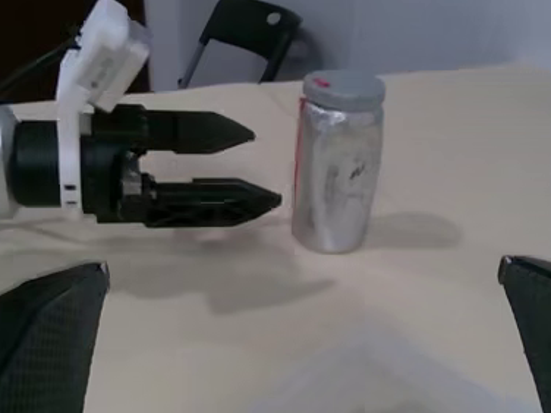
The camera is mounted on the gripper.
From the look of it, the surface at (205, 236) is 399mm from the camera.
The camera sees the surface at (57, 315) at a depth of 78mm.
From the viewpoint of this photo, the surface at (84, 112) is 296mm away.
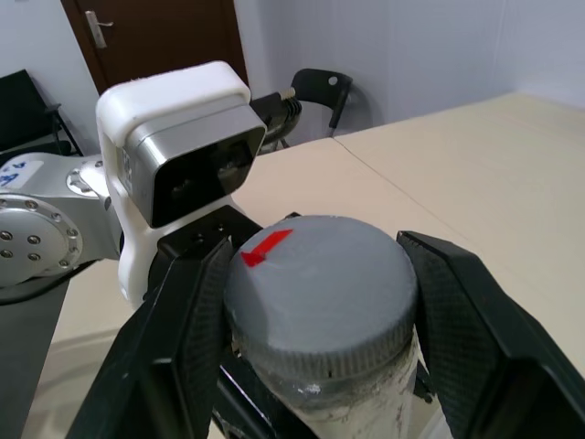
From the look of it, the surface at (348, 424) is 85mm from the camera.
The camera sees the surface at (73, 377) at a depth of 292mm.
From the viewpoint of this photo, the surface at (294, 356) is 70mm away.
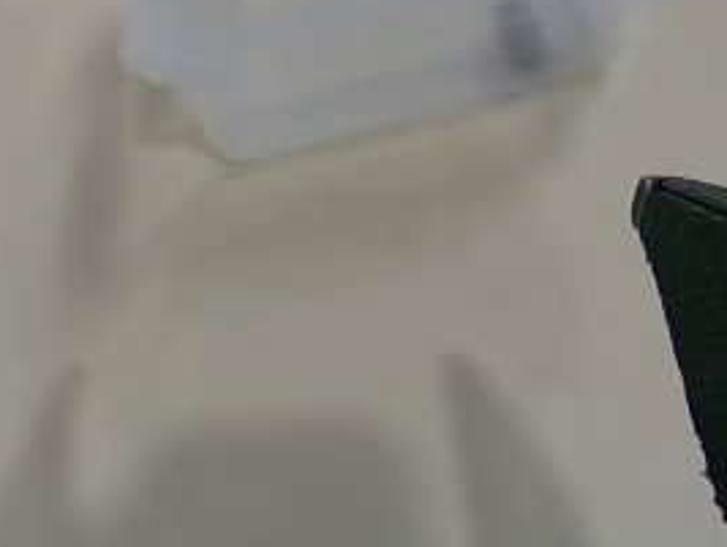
From the look of it, the surface at (191, 292) is 264mm from the camera.
The camera sees the surface at (622, 23) at a depth of 256mm.
From the viewpoint of this photo, the surface at (390, 529) is 218mm away.
